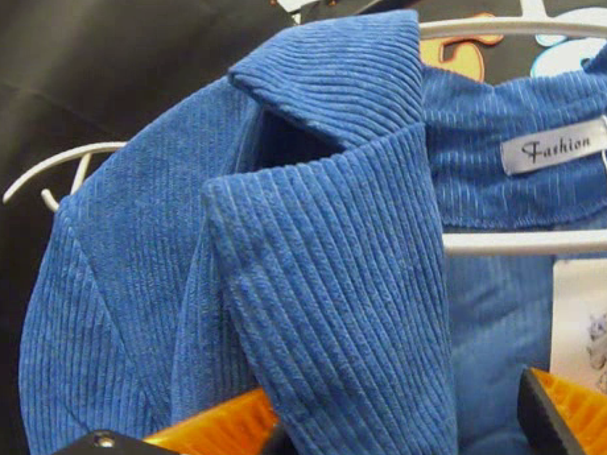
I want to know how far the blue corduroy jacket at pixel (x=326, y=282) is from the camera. 85 millimeters
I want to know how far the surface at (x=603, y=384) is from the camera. 106 millimeters
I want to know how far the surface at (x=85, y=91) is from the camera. 578 millimeters
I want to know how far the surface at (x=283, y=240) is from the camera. 84 millimeters
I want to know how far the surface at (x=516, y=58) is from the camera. 605 millimeters
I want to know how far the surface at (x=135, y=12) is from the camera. 626 millimeters
